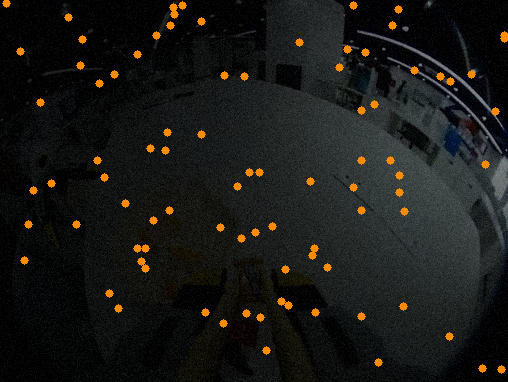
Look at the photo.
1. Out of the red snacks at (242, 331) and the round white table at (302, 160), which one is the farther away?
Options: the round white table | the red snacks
the round white table
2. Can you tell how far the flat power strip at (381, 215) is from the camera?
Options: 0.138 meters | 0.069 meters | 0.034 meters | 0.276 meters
0.276 meters
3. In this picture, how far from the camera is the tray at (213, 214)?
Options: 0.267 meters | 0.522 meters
0.267 meters
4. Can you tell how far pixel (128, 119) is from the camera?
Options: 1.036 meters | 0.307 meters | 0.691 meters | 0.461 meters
0.691 meters
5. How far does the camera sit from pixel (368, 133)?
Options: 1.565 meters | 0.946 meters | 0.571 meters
0.571 meters
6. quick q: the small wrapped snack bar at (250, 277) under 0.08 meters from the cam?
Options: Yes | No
No
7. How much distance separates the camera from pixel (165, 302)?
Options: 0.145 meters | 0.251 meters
0.145 meters
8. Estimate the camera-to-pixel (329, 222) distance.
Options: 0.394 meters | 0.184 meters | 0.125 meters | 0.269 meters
0.269 meters
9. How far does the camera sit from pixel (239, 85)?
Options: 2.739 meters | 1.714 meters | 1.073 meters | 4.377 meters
1.073 meters
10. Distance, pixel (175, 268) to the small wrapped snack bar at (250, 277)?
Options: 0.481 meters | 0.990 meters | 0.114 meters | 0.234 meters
0.114 meters
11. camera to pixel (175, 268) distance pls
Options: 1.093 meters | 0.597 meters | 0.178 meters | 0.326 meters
0.178 meters
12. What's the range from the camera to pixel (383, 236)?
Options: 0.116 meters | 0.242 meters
0.242 meters
